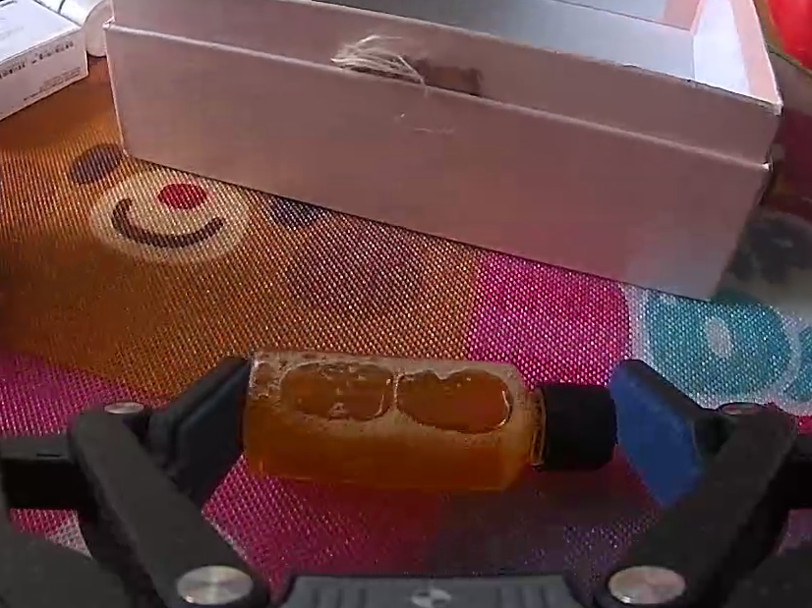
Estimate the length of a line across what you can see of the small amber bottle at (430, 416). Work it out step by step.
True size ~ 2.5 cm
Endpoints: (425, 489), (434, 360)
Size in the image = sqrt((434 - 425)**2 + (489 - 360)**2) = 129 px
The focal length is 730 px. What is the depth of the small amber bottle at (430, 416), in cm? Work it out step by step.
Depth = focal length * true size / size in the image = 730 * 2.5 / 129 = 14.1 cm
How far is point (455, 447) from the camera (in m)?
0.129
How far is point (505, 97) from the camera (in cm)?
18.8
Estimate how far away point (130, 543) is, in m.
0.062
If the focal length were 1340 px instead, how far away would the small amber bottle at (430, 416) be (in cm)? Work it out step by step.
Depth = focal length * true size / size in the image = 1340 * 2.5 / 129 = 26.0 cm
